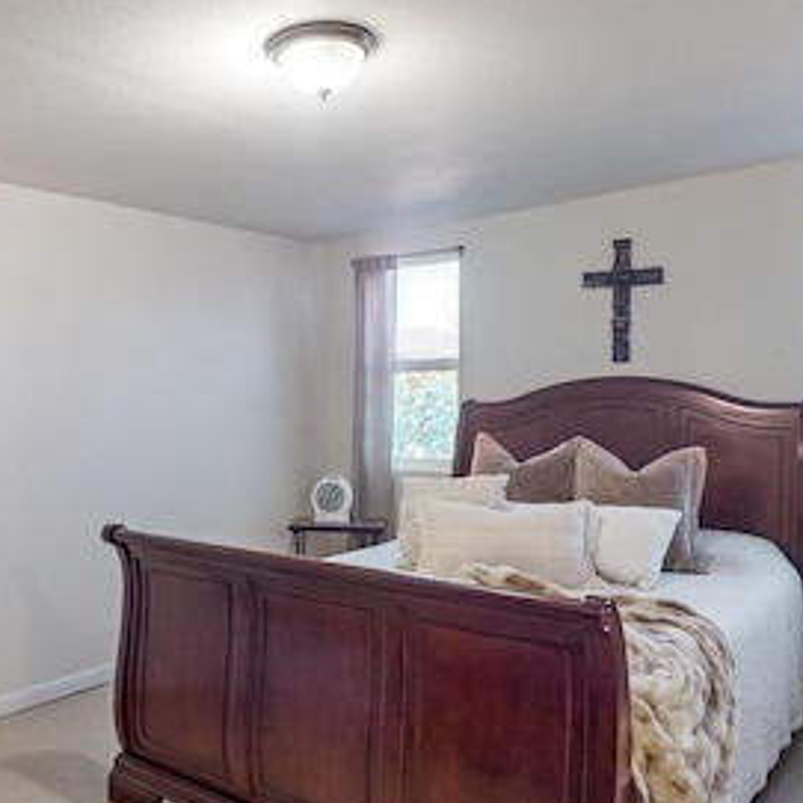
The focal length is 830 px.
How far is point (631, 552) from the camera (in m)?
2.877
